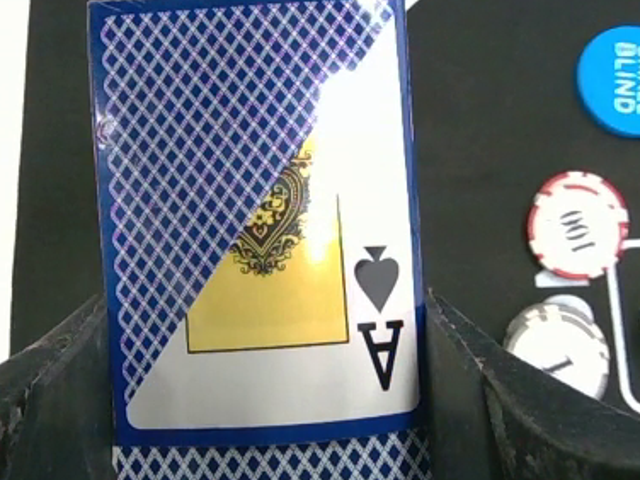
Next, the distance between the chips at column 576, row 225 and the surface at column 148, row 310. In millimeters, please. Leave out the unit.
204
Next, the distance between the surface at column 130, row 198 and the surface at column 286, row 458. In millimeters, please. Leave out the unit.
59
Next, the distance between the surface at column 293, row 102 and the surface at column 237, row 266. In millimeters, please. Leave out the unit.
34
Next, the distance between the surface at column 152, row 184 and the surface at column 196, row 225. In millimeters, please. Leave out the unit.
12
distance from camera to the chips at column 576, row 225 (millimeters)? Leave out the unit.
278
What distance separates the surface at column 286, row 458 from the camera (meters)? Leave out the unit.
0.129
